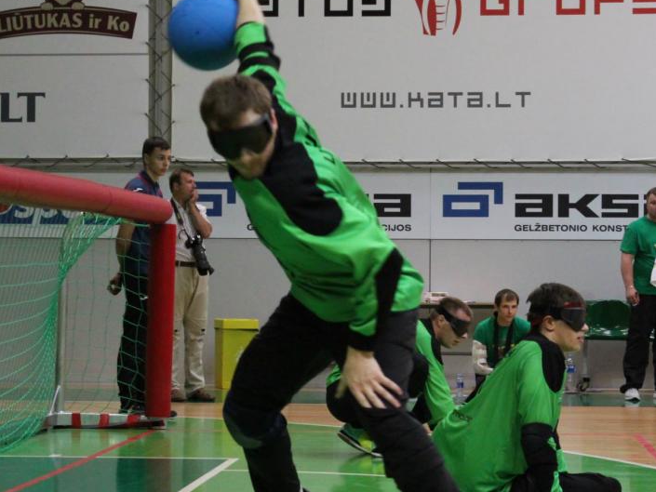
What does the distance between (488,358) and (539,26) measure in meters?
5.05

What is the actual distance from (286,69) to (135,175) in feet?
7.09

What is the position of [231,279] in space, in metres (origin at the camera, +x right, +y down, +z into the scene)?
(-1.13, 0.39, 14.18)

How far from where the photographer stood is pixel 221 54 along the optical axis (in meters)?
4.16

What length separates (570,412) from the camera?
10.7 meters

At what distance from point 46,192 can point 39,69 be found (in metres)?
6.99

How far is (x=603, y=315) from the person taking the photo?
13295 millimetres

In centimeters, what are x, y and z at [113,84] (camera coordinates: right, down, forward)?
(-250, -188, 1420)

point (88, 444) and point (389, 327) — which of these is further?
point (88, 444)

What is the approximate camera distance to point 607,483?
5.43 m

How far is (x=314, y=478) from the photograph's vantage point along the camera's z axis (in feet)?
21.8

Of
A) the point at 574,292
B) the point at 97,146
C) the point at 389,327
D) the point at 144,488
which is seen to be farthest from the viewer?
the point at 97,146

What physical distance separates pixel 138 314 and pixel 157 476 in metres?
3.12

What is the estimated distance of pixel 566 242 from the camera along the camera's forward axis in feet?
45.2

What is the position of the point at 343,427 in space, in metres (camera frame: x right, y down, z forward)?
(0.10, 1.20, 8.05)

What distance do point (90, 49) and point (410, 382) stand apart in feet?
29.0

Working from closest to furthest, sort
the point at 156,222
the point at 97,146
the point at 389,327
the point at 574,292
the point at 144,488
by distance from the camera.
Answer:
the point at 389,327, the point at 574,292, the point at 144,488, the point at 156,222, the point at 97,146

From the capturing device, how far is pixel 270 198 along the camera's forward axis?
3.65 metres

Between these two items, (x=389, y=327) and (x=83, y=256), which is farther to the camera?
(x=83, y=256)

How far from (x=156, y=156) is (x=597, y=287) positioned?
626 cm

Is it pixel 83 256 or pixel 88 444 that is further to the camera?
pixel 83 256

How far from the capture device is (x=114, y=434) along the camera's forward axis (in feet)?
27.9

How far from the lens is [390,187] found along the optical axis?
14.0m
